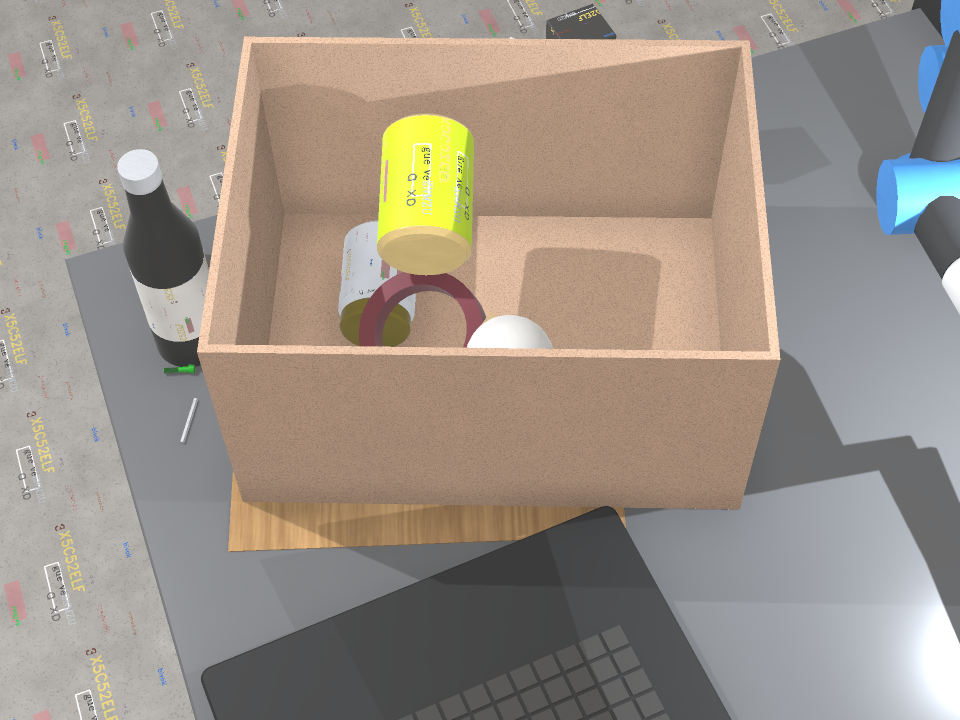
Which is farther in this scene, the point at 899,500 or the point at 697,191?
the point at 697,191

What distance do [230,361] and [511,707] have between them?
1.077ft

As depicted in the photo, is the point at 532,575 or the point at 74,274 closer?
the point at 532,575

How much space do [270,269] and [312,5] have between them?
4.686ft

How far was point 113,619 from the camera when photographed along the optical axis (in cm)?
203.9

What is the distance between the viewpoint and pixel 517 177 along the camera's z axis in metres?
1.355

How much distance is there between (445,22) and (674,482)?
1586mm

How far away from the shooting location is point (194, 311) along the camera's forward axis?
4.140 feet

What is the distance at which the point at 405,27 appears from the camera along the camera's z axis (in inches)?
103.23

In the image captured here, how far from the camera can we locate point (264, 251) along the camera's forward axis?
1.300m

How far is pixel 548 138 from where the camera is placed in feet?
4.301

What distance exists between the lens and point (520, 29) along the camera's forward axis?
261.5 cm

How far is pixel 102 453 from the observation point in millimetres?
2177

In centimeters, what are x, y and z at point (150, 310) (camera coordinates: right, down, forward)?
(-26.8, -4.0, 126.0)

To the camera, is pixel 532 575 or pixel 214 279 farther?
pixel 532 575

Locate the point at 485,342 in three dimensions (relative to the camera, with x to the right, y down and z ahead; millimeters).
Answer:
(4, -13, 1132)

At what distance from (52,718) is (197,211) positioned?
82.6cm

